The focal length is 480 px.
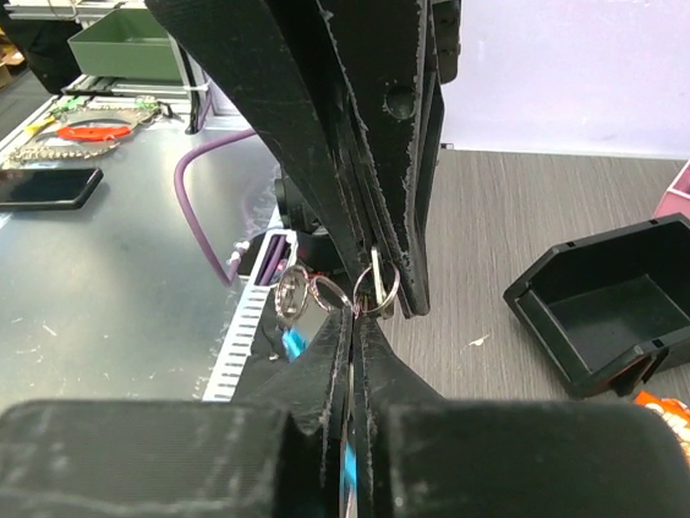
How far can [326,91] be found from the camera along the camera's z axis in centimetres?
11.8

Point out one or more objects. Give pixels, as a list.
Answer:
- keys [295,298]

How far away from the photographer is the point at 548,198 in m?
0.58

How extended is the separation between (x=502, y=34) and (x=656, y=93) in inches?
8.99

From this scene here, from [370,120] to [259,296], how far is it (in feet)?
1.31

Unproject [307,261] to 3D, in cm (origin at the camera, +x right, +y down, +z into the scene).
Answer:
(-3.8, 0.3, 49.1)

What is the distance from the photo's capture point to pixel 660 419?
0.110ft

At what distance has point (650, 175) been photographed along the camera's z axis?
0.60 metres

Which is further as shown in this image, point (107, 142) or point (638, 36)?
point (107, 142)

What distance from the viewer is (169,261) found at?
541 millimetres

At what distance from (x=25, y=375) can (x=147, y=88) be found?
55.3cm

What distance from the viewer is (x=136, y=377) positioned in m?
0.44

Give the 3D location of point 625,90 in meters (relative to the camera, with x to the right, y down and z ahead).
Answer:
(0.378, -0.228, 0.631)

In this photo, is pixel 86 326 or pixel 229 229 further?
pixel 229 229

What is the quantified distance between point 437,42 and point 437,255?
39.8 centimetres

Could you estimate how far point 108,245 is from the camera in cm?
56.4

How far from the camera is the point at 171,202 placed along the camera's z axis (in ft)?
2.01

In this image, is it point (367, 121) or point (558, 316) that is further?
point (558, 316)
